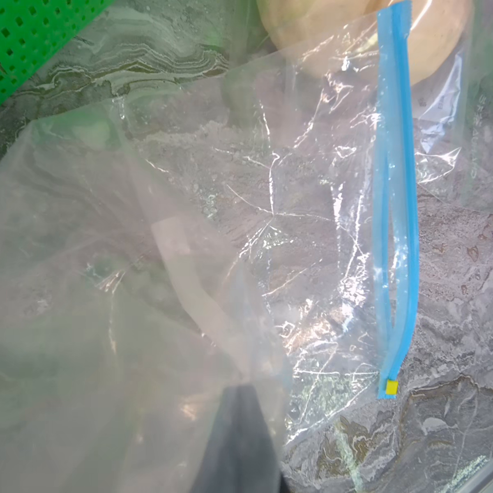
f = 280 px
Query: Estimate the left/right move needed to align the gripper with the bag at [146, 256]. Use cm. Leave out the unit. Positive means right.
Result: -6.3
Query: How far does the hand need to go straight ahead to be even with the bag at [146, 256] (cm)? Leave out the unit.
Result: 10.1
